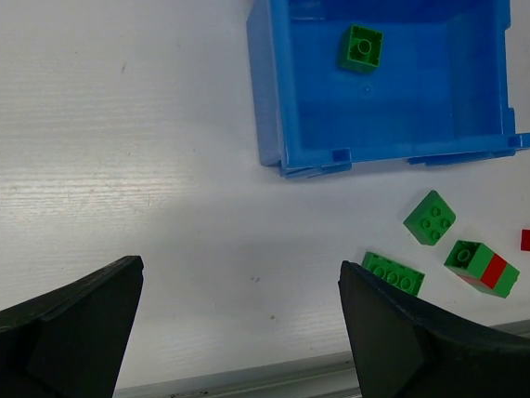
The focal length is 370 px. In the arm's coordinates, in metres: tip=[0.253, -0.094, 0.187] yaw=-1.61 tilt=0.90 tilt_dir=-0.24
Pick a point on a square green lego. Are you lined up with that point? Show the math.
Square green lego: pixel (429, 217)
Going straight down, the gripper lands at: (199, 243)
Gap right in the image ~ 0.219 m
Gap up in the image ~ 0.026 m
Image right, in the arm's axes = (cos(yaw), sin(yaw)) = (cos(-1.61), sin(-1.61)) = (-0.039, -0.999)
Image up, in the arm's axes = (-sin(yaw), cos(yaw)) = (0.999, -0.039)
Move = gap right * image right + gap up * image up = 0.219 * (-0.039, -0.999) + 0.026 * (0.999, -0.039) = (0.017, -0.220) m
New position = tip + move = (0.253, -0.094) + (0.017, -0.220) = (0.270, -0.314) m
Length of the move = sqrt(0.017**2 + (-0.220)**2) = 0.221 m
Lined up (within 0.02 m)? 0.221 >= 0.02, so no
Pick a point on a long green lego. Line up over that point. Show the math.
Long green lego: pixel (393, 272)
Going straight down, the gripper lands at: (199, 243)
Gap right in the image ~ 0.185 m
Gap up in the image ~ -0.029 m
Image right, in the arm's axes = (cos(yaw), sin(yaw)) = (cos(-1.61), sin(-1.61)) = (-0.039, -0.999)
Image up, in the arm's axes = (-sin(yaw), cos(yaw)) = (0.999, -0.039)
Move = gap right * image right + gap up * image up = 0.185 * (-0.039, -0.999) + (-0.029) * (0.999, -0.039) = (-0.036, -0.184) m
New position = tip + move = (0.253, -0.094) + (-0.036, -0.184) = (0.217, -0.278) m
Length of the move = sqrt((-0.036)**2 + (-0.184)**2) = 0.187 m
Lined up before the move (within 0.02 m)? 0.187 >= 0.02, so no
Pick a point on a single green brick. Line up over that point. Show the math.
Single green brick: pixel (362, 46)
Going straight down, the gripper lands at: (199, 243)
Gap right in the image ~ 0.143 m
Gap up in the image ~ 0.178 m
Image right, in the arm's axes = (cos(yaw), sin(yaw)) = (cos(-1.61), sin(-1.61)) = (-0.039, -0.999)
Image up, in the arm's axes = (-sin(yaw), cos(yaw)) = (0.999, -0.039)
Move = gap right * image right + gap up * image up = 0.143 * (-0.039, -0.999) + 0.178 * (0.999, -0.039) = (0.172, -0.150) m
New position = tip + move = (0.253, -0.094) + (0.172, -0.150) = (0.425, -0.244) m
Length of the move = sqrt(0.172**2 + (-0.150)**2) = 0.228 m
Lined up before the move (within 0.02 m)? 0.228 >= 0.02, so no
